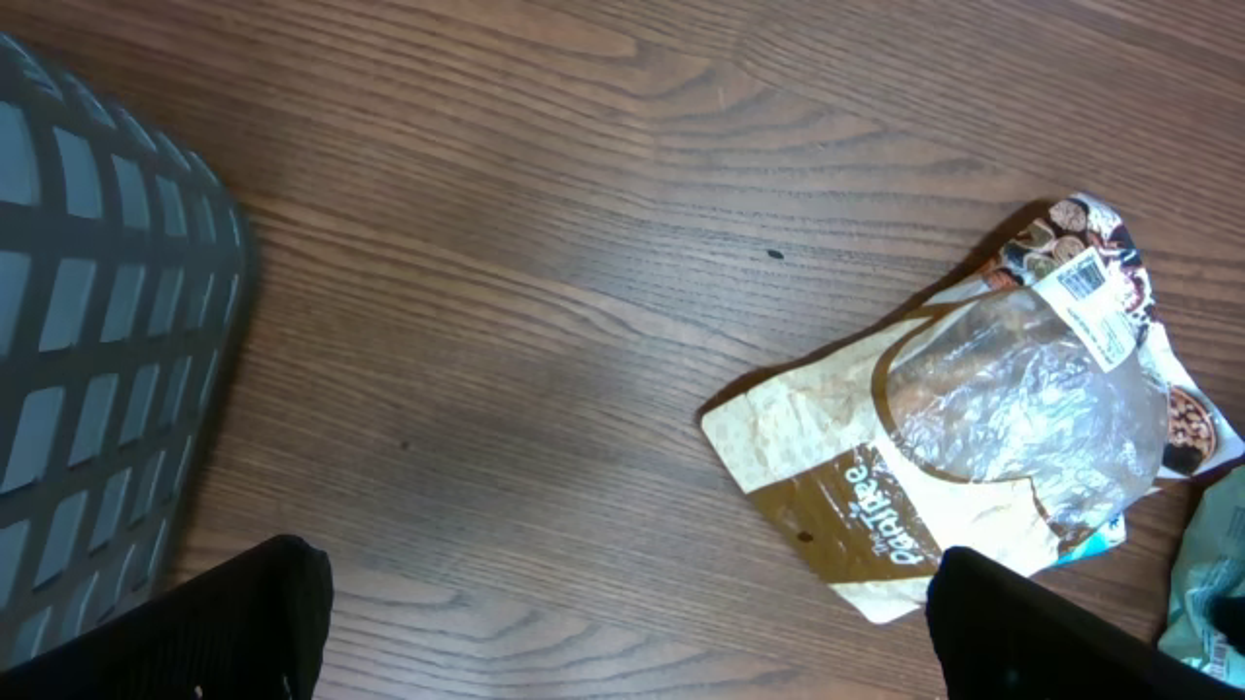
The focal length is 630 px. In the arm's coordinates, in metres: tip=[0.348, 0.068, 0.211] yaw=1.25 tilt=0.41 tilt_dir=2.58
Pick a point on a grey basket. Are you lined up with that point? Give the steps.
Grey basket: at (127, 249)
Spot straight below the gripper: (577, 395)
Gap right in the image ≈ -0.135 m
Gap up in the image ≈ 0.057 m
Image right, in the arm's axes = (cos(yaw), sin(yaw)) = (cos(1.25), sin(1.25)) = (0.315, 0.949)
Image up, in the arm's axes = (-sin(yaw), cos(yaw)) = (-0.949, 0.315)
Move = gap right × image right + gap up × image up = -0.135 × (0.315, 0.949) + 0.057 × (-0.949, 0.315) = (-0.097, -0.110) m
Target = tip + move = (0.348, 0.068) + (-0.097, -0.110) = (0.251, -0.042) m
Distance to move = √((-0.097)² + (-0.110)²) = 0.147 m
Lined up (within 0.02 m)? 0.147 ≥ 0.02, so no
